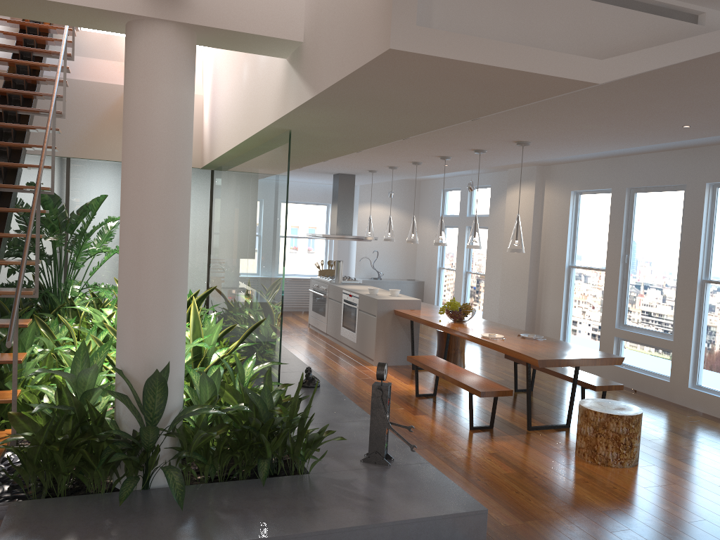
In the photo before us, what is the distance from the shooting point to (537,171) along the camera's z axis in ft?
28.9

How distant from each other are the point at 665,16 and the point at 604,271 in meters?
5.48

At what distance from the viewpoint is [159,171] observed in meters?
2.92

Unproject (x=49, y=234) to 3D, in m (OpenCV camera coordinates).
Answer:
(-2.62, -0.30, 5.27)

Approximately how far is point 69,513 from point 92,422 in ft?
1.34

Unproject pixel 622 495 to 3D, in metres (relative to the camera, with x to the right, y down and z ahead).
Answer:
(1.74, 1.50, 4.14)

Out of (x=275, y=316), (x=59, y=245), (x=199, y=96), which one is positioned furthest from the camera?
(x=199, y=96)

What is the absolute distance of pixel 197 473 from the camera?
10.8 feet

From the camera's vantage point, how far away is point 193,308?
415 cm

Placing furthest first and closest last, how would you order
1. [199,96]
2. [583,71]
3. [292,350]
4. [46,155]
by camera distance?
[292,350]
[199,96]
[46,155]
[583,71]

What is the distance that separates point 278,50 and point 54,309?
3.69 metres

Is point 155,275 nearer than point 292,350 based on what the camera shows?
Yes

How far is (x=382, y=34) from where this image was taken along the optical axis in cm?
213

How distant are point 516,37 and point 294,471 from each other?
94.9 inches

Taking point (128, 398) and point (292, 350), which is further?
point (292, 350)

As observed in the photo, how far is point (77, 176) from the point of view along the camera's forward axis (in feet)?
22.1

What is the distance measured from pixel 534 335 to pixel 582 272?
2.49 m

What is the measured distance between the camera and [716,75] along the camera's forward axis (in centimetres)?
311

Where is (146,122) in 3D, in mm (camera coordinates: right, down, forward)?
(-991, -684, 2895)

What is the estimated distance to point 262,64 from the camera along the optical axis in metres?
4.01

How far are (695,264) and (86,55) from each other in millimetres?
6846

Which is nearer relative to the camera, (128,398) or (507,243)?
(128,398)

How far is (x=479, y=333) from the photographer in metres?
6.18
